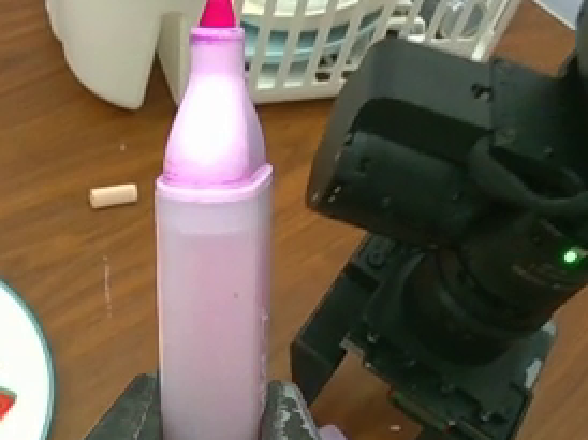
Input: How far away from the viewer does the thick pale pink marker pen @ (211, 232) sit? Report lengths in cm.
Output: 10.8cm
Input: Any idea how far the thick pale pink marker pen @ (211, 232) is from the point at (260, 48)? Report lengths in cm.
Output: 48.8cm
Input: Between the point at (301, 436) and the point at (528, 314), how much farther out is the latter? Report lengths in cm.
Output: 22.2cm
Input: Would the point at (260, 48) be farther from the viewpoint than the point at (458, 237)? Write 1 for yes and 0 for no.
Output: 1
